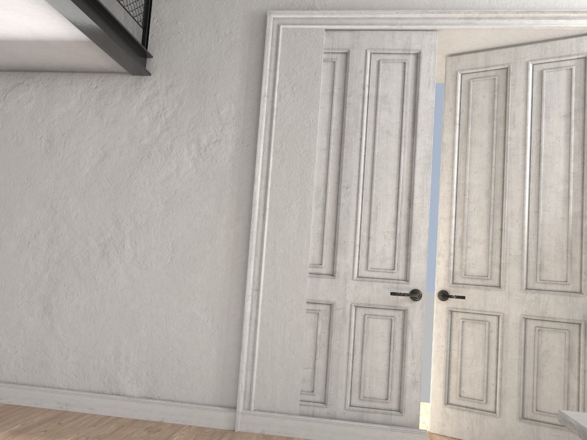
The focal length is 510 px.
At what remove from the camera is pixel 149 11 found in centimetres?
373

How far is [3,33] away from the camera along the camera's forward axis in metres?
3.23

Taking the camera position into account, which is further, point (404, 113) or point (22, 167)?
point (22, 167)

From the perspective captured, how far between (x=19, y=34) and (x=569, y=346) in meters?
4.05

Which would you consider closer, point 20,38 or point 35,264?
point 20,38

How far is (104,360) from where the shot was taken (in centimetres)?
360

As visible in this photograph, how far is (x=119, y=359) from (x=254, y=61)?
2.33 m

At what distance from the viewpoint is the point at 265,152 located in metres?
3.58

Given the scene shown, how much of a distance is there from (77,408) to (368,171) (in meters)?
2.62

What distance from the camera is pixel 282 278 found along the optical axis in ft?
11.4

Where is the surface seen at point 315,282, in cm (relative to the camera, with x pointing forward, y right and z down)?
(347, 15, 39)

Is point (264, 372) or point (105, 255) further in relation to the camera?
point (105, 255)

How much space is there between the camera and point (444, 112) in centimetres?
386

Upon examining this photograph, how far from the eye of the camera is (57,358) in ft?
12.0

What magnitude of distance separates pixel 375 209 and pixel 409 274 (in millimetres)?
489

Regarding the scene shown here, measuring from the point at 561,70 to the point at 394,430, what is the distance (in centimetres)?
268

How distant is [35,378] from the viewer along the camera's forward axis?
365cm

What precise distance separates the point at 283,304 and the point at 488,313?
143 cm

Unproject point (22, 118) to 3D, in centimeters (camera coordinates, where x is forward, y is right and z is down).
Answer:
(387, -207, -81)

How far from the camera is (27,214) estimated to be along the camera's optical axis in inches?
149

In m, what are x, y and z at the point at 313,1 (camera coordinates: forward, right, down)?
(3.65, 0.14, -1.60)
